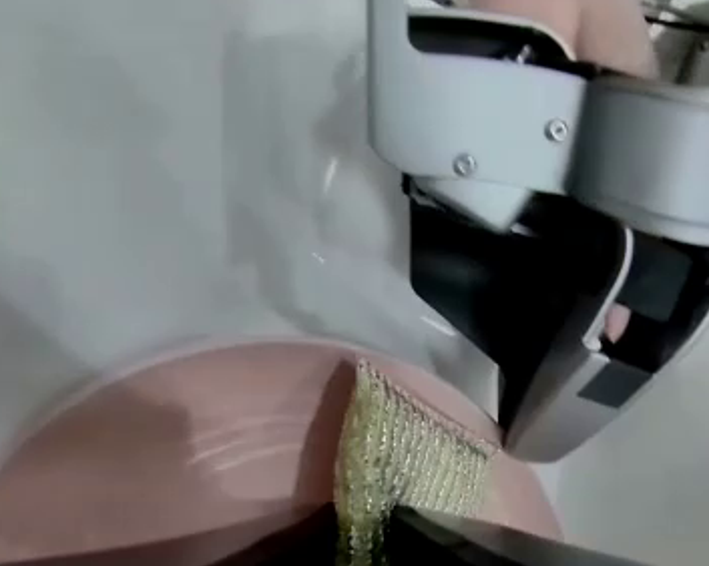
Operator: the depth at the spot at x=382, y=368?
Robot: 116 millimetres
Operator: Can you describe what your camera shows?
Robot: A shiny, ribbed yellowish scrubber is held over a round pink dish on a glossy white surface, with another grey and black gripper and part of a person's hand at the upper right.
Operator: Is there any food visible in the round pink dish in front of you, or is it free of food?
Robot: Free of food
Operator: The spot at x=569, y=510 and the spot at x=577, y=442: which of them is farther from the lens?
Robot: the spot at x=569, y=510
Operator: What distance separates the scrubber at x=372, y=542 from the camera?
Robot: 61 millimetres
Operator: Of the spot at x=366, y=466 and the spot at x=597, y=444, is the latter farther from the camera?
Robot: yes
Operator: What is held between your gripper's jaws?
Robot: A shiny yellowish scrubber
